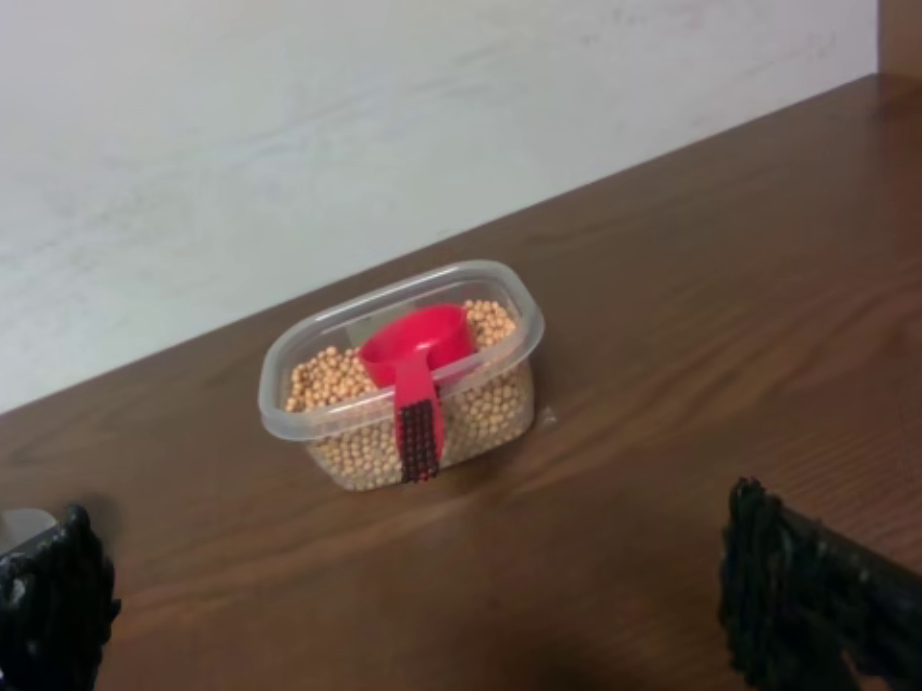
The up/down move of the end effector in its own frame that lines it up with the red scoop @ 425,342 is 7.3 centimeters down.
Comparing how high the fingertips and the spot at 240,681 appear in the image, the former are higher.
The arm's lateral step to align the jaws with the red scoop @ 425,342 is 1.3 centimeters right.
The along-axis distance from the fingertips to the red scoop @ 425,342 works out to 24.3 centimeters.
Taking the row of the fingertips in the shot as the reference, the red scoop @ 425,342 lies above it.
